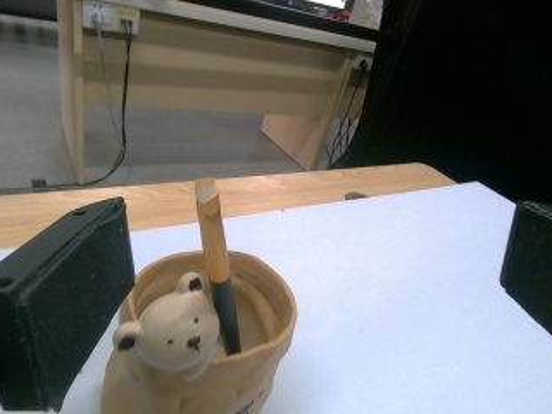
- Which has the larger depth value, the spot at pixel (292, 80) or the spot at pixel (307, 152)? Answer in a sentence.
- Out of the spot at pixel (292, 80) and the spot at pixel (307, 152), the one further from the camera is the spot at pixel (307, 152).
- Which has the larger depth value, the spot at pixel (304, 214) or the spot at pixel (154, 294)? Answer in a sentence.
- Out of the spot at pixel (304, 214) and the spot at pixel (154, 294), the one further from the camera is the spot at pixel (304, 214).
- Which has the larger depth value, the spot at pixel (99, 116) or the spot at pixel (399, 56)? Answer in a sentence.
- Out of the spot at pixel (99, 116) and the spot at pixel (399, 56), the one further from the camera is the spot at pixel (99, 116).
- what depth is the spot at pixel (88, 61) at
(in cm) Answer in a sentence.
- Measured from the camera, the spot at pixel (88, 61) is 129 cm away.
